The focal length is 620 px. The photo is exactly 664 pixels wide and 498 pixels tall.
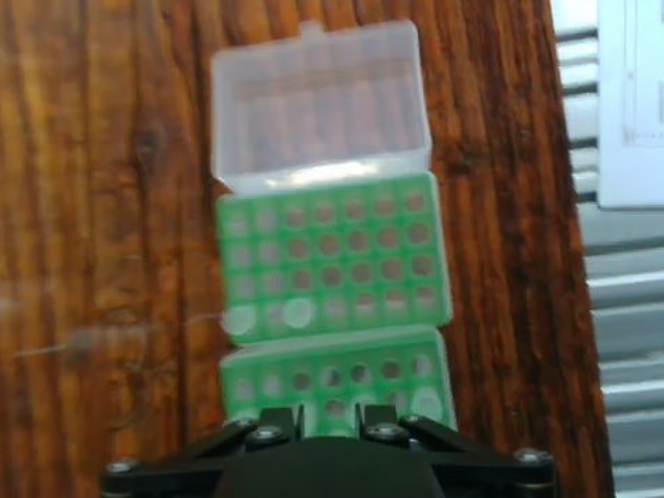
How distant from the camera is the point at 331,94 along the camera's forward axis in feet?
1.56

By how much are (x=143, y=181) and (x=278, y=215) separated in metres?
0.20

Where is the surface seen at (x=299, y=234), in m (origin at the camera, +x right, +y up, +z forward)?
(-0.018, 0.008, 0.350)

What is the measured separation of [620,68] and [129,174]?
1.253 ft

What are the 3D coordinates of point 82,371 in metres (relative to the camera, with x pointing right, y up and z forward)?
(-0.203, -0.099, 0.513)

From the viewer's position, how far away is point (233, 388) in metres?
0.35

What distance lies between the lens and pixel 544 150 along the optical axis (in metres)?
0.46

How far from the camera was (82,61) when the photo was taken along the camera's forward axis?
0.51 meters

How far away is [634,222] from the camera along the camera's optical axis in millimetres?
453

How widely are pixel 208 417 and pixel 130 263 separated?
0.451ft

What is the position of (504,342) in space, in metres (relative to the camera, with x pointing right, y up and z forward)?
(0.129, -0.070, 0.467)

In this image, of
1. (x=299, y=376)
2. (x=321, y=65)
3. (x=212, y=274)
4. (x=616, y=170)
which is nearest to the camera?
(x=299, y=376)

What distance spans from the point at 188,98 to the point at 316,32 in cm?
11.3

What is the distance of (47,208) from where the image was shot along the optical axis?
514 millimetres

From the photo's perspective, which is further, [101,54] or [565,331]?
[101,54]

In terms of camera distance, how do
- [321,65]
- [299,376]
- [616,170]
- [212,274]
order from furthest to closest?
1. [212,274]
2. [616,170]
3. [321,65]
4. [299,376]

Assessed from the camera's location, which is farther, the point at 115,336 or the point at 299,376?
the point at 115,336

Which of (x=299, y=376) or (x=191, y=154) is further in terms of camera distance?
(x=191, y=154)

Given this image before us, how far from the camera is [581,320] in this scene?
0.46 meters

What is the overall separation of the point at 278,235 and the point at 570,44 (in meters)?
0.27

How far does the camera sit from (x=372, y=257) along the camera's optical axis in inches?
13.53

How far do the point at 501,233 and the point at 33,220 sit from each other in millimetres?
374

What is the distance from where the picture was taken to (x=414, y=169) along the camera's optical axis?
0.35 meters
